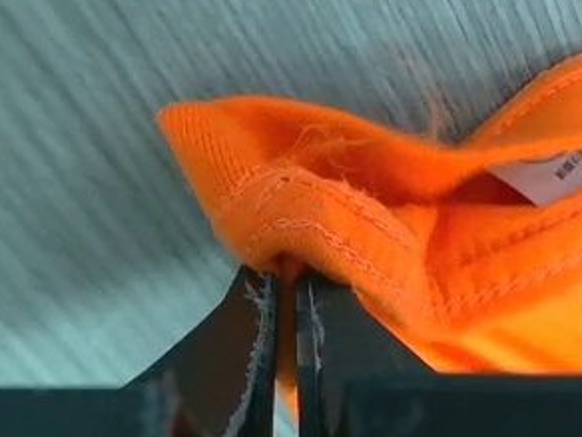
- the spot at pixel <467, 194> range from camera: 17.3 centimeters.
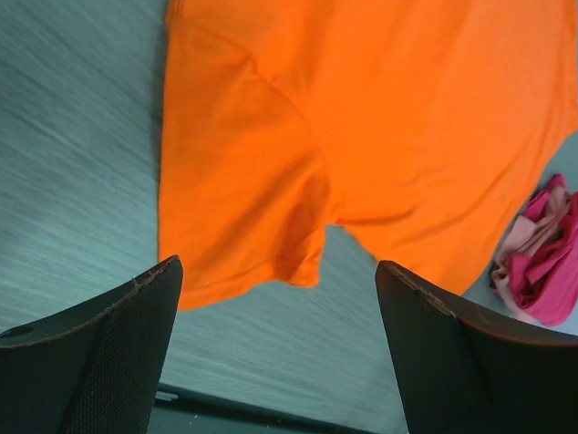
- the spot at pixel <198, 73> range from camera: 21.7 centimeters.
